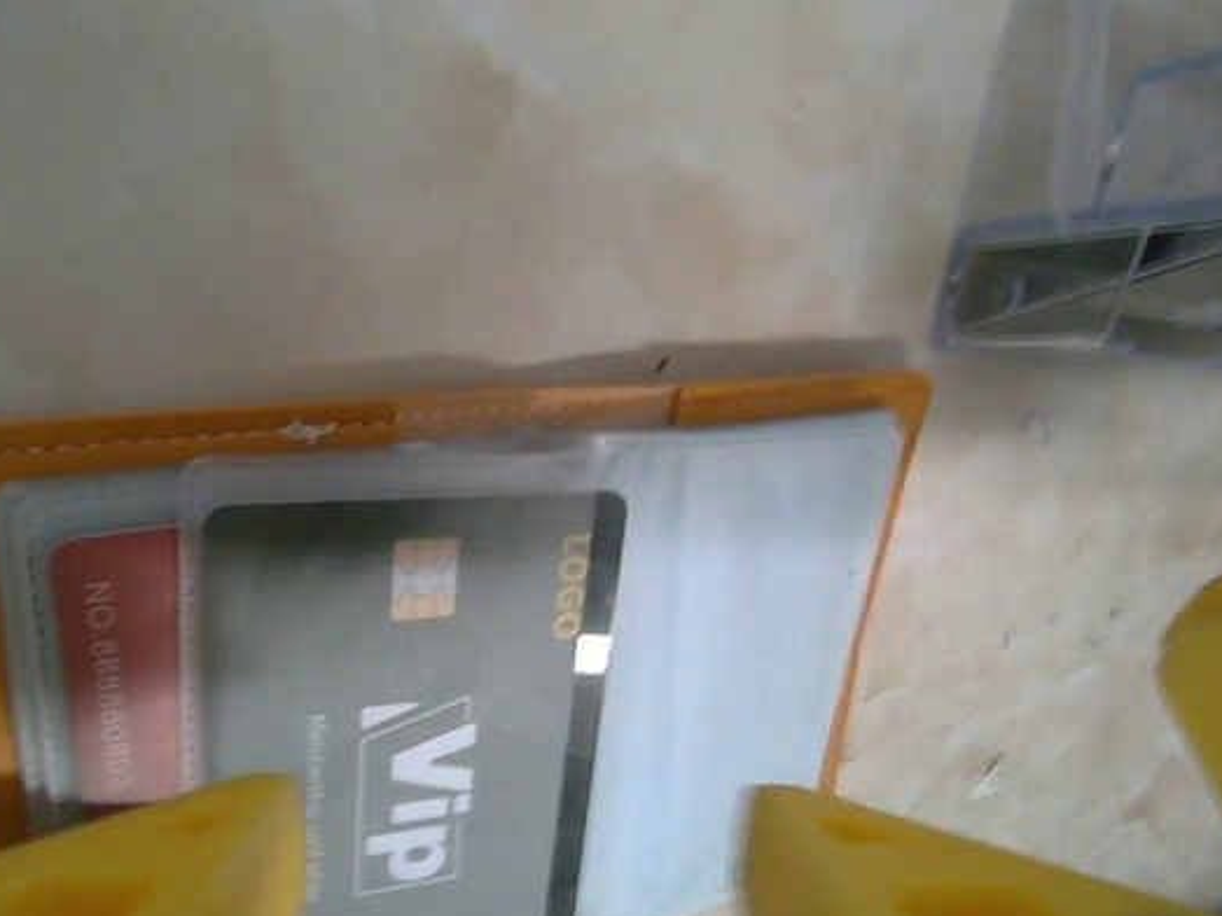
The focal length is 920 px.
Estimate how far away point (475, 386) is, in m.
0.127
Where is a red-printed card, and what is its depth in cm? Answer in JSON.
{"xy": [110, 646], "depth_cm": 10.6}
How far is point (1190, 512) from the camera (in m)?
0.247
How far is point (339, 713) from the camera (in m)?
0.122
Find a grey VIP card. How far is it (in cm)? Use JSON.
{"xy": [403, 692], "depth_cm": 12.5}
